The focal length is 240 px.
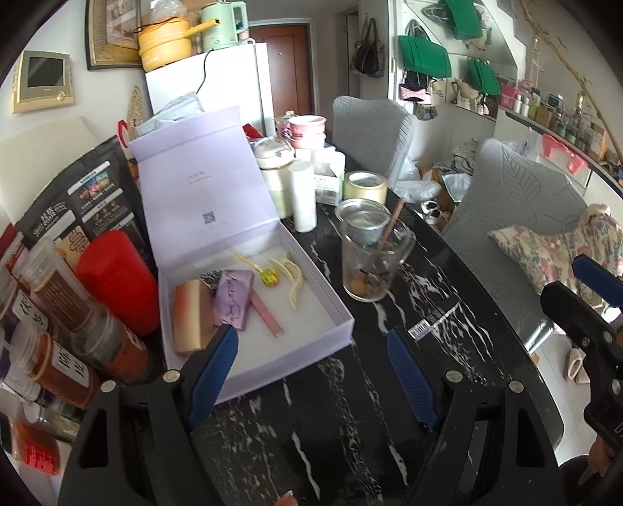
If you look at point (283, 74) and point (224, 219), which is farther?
point (283, 74)

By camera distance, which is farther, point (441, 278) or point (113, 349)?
point (441, 278)

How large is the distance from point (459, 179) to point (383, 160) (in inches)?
51.84

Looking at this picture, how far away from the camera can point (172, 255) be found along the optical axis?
339 millimetres

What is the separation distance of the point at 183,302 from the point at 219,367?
0.783 ft

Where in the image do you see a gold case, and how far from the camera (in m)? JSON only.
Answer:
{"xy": [190, 317], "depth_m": 0.273}

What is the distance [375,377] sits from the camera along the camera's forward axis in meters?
0.262

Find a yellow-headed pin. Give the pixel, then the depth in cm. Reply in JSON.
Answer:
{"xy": [268, 276], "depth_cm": 35.2}

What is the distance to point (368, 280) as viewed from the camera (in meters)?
0.297

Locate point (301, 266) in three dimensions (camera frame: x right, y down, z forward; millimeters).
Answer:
(-13, 3, 364)

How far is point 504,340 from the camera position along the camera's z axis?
0.266 m

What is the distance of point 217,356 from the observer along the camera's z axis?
0.087 m

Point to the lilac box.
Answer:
(249, 362)

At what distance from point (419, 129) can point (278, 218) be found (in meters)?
2.043

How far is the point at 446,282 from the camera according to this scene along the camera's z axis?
14.04 inches

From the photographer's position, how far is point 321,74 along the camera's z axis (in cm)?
260.5

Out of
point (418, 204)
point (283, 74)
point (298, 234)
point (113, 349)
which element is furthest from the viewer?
point (283, 74)

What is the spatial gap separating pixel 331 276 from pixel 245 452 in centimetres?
28.7

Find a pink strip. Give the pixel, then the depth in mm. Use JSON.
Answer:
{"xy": [267, 315], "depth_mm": 318}

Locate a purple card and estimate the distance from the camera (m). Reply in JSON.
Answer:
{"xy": [234, 301], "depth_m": 0.320}

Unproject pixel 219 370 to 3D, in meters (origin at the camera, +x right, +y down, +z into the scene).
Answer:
(-0.038, 0.044, 0.088)

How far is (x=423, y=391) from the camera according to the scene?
0.069 m

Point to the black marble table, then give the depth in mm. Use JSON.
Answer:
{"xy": [447, 272], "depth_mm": 372}
